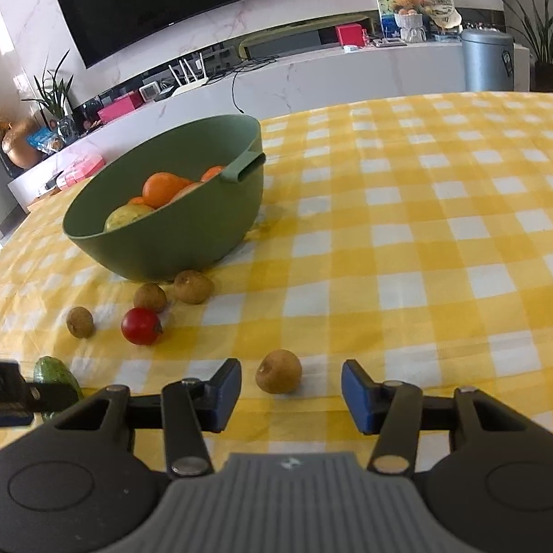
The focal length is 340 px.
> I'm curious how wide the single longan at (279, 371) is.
The true width of the single longan at (279, 371) is 2.5 cm.
